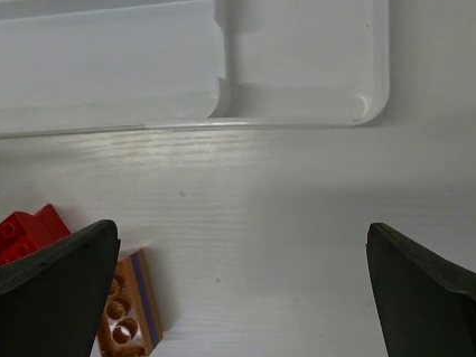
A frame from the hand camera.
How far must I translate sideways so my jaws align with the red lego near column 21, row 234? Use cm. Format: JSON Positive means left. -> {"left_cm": 14.1}
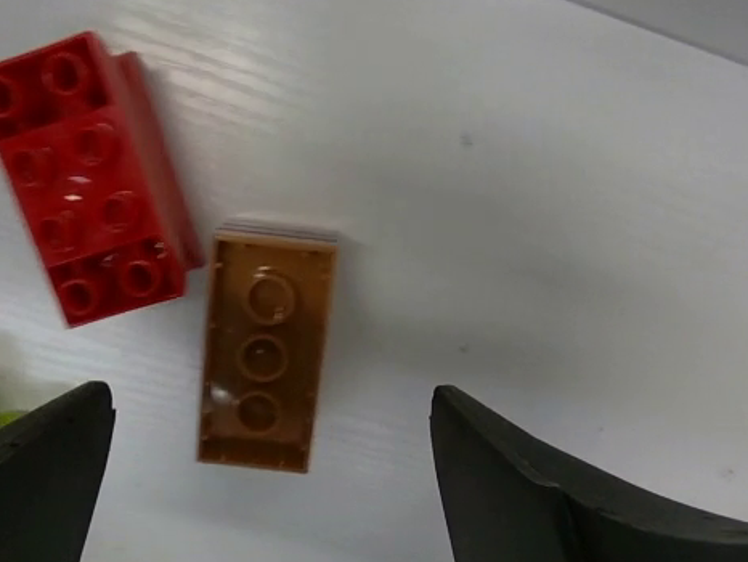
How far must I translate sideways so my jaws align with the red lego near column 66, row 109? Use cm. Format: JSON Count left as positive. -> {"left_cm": 4.7}
